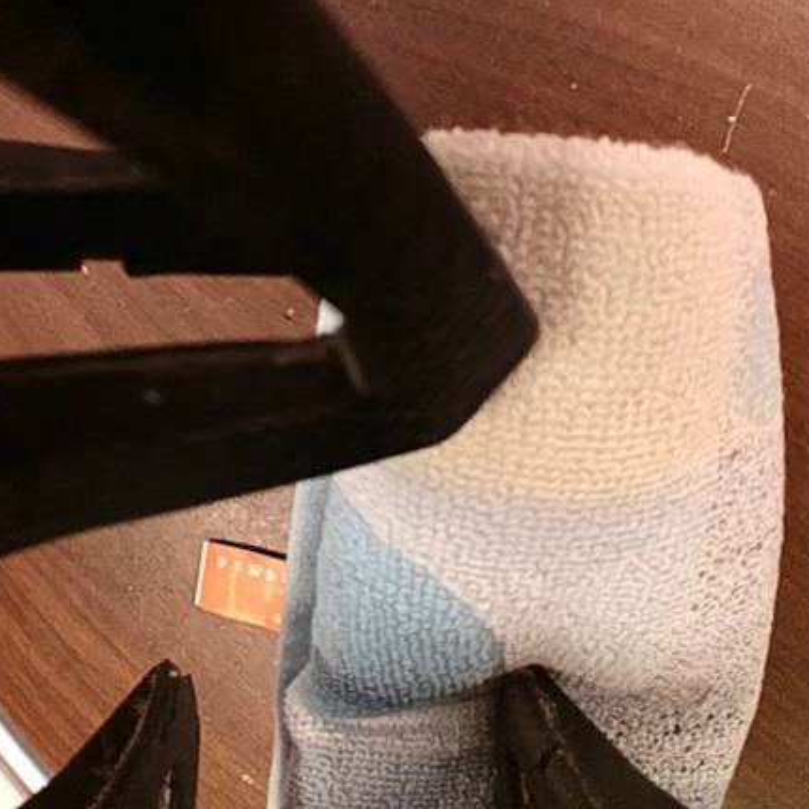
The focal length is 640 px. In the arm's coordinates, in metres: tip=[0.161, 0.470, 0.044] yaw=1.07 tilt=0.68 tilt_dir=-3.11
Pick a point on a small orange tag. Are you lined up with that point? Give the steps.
Small orange tag: at (243, 582)
Where the gripper would land if lowered straight down: (345, 695)
Gap right in the picture ≈ -0.037 m
Gap up in the picture ≈ 0.011 m
Picture right, in the arm's axes = (cos(yaw), sin(yaw)) = (cos(1.07), sin(1.07)) = (0.480, 0.877)
Picture up, in the arm's axes = (-sin(yaw), cos(yaw)) = (-0.877, 0.480)
Move = gap right · picture right + gap up · picture up = -0.037 · (0.480, 0.877) + 0.011 · (-0.877, 0.480) = (-0.027, -0.027) m
New position = tip + move = (0.161, 0.470) + (-0.027, -0.027) = (0.134, 0.443) m
Length of the move = √((-0.027)² + (-0.027)²) = 0.038 m
Lined up (within 0.02 m)? 0.038 ≥ 0.02, so no
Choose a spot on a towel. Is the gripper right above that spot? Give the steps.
Towel: at (516, 546)
Where the gripper would land if lowered straight down: (345, 695)
Gap right in the picture ≈ 0.027 m
Gap up in the picture ≈ 0.026 m
Picture right, in the arm's axes = (cos(yaw), sin(yaw)) = (cos(1.07), sin(1.07)) = (0.480, 0.877)
Picture up, in the arm's axes = (-sin(yaw), cos(yaw)) = (-0.877, 0.480)
Move = gap right · picture right + gap up · picture up = 0.027 · (0.480, 0.877) + 0.026 · (-0.877, 0.480) = (-0.010, 0.036) m
New position = tip + move = (0.161, 0.470) + (-0.010, 0.036) = (0.151, 0.506) m
Length of the move = √((-0.010)² + 0.036²) = 0.037 m
Lined up (within 0.02 m)? 0.037 ≥ 0.02, so no
